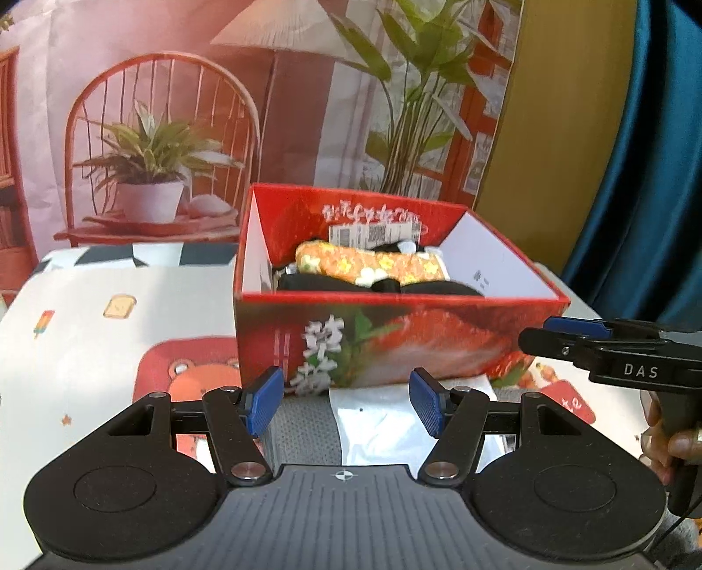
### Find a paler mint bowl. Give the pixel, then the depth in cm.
This image doesn't seem to have a paler mint bowl in it.

### How much farther from the camera is the point at (515,67) than the white cloth seen at (377,421)? Reply in plain English.
How much farther the point at (515,67) is than the white cloth seen at (377,421) from the camera: 27.0 centimetres.

### How far is the point at (530,205) from me, looking through this camera? Reply in plain English.
From the lens, the point at (530,205) is about 66.3 centimetres away.

### Where in the image do you see the red box, and how far from the camera (in cm)?
(395,342), 23.8 centimetres

### What depth would a depth sensor at the camera report for the orange floral roll? Reply in plain English.
The range from the camera to the orange floral roll is 34.5 centimetres.

### Any cartoon-patterned tablecloth in view?
yes

